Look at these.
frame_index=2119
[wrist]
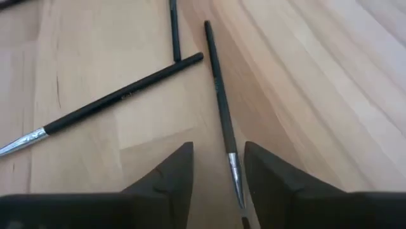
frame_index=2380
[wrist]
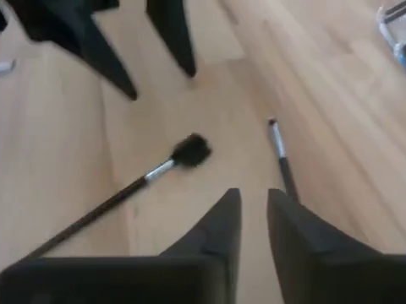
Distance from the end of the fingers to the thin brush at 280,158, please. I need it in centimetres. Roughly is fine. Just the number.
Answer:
9
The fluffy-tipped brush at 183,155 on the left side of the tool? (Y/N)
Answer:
Y
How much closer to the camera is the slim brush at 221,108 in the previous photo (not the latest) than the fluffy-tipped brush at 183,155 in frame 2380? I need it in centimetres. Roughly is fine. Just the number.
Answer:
7
